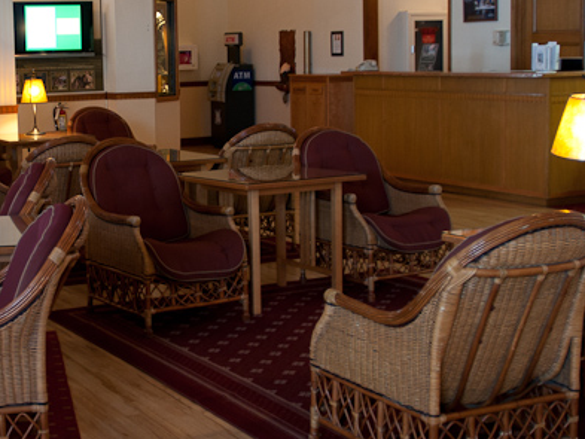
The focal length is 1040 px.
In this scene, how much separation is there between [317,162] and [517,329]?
10.2 ft

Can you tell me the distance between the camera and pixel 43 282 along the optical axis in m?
3.47

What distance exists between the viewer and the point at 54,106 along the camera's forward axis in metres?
10.9

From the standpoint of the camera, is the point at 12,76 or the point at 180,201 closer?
the point at 180,201

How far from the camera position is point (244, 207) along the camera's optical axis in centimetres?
722

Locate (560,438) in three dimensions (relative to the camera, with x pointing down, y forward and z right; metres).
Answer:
(0.78, 3.97, 0.94)

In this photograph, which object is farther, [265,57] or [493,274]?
[265,57]

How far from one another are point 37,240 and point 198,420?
1186 mm

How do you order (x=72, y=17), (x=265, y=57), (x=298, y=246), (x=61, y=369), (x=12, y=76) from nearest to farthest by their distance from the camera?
(x=61, y=369) < (x=298, y=246) < (x=12, y=76) < (x=72, y=17) < (x=265, y=57)

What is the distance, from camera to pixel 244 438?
4212mm

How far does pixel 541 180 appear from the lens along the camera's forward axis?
974cm

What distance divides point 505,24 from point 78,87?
4.57 m

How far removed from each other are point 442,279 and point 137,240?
2.53 meters

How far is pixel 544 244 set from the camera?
3.45 metres

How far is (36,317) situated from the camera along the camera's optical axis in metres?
3.53

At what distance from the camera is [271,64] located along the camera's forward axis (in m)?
14.6

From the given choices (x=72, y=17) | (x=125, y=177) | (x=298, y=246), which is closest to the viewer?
(x=125, y=177)

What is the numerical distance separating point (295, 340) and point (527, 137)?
16.4 ft

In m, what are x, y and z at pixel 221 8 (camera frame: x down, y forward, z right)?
(-3.15, 15.41, -1.07)

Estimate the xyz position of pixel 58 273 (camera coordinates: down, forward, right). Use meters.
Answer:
(0.19, 3.50, -0.80)

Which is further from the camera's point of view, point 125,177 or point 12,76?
point 12,76

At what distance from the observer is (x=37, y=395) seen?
3597mm

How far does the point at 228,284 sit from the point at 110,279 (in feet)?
2.23
